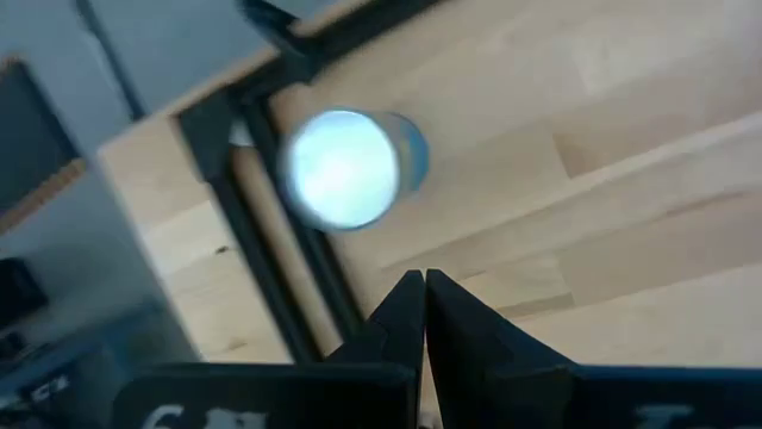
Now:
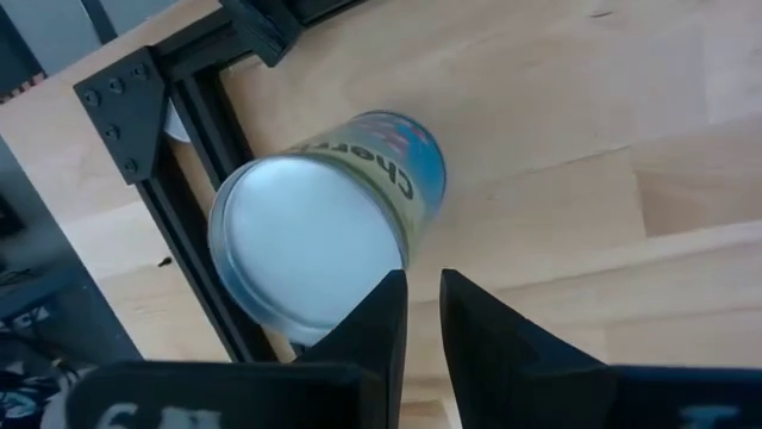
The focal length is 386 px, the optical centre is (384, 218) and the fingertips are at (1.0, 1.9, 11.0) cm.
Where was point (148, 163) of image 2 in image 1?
[217, 164]
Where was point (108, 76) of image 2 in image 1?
[196, 107]
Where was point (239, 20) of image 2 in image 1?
[288, 60]
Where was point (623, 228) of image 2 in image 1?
[552, 174]
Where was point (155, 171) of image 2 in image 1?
[223, 169]
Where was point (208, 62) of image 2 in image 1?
[264, 90]
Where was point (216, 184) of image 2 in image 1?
[267, 174]
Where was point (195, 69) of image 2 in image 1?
[256, 96]
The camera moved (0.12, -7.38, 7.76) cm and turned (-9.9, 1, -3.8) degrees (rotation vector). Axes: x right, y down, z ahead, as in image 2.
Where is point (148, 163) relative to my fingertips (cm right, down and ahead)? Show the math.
Same point in image 1: (217, 164)
Lens distortion: small
Without the rotation = (217, 164) rotated by (9.9, -1, 3.8) degrees = (208, 81)
Parallax in y = 81 - 163 = -82 px
Pixels from centre = 81 - 218 = -137 px
Depth = (focal length × move down - pixels from centre × move ahead) / parallax = (386 × (-7.38) - (-137) × 7.76) / (-82) = (-2848.68 - (-1063.12)) / (-82) = -1785.56 / (-82) = 21.8 cm
Right of the camera ≈ -13.5 cm
Down from the camera ≈ -3.1 cm
Offset = (right, down, depth) - fingertips = (-13.5, -3.1, 21.8) - (1.0, 1.9, 11.0) = (-14.5, -5.0, 10.8) cm
Between the fingers? no
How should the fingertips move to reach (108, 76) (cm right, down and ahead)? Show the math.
Same point in image 1: (196, 107)
Lens distortion: small
Without the rotation = (196, 107) rotated by (9.9, -1, 3.8) degrees = (184, 15)
Parallax in x = 184 - 108 = 76 px
Pixels from centre = 184 - 384 = -200 px
Depth = (focal length × move right - pixels from centre × move ahead) / parallax = (386 × 0.12 - (-200) × 7.76) / 76 = (46.32 - (-1552)) / 76 = 1598.32 / 76 = 21.0 cm
Right of the camera ≈ -15.2 cm
Down from the camera ≈ -7.8 cm
Offset = (right, down, depth) - fingertips = (-15.2, -7.8, 21.0) - (1.0, 1.9, 11.0) = (-16.2, -9.7, 10.0) cm
Between the fingers? no
